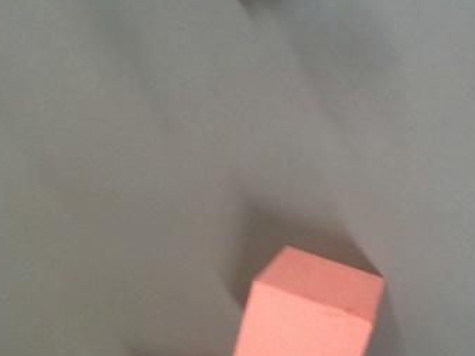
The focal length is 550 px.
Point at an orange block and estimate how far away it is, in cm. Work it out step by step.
Location: (307, 332)
Edge pixels: (243, 312), (365, 354)
Apparent size = √((365 − 243)² + (354 − 312)²) = 129 px
Real size ≈ 6.1 cm
Depth = focal length × real size ÷ apparent size = 550 × 6.1 ÷ 129 = 26.0 cm
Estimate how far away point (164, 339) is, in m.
0.351
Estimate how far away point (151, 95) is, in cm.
31.9
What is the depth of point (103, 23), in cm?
31.6
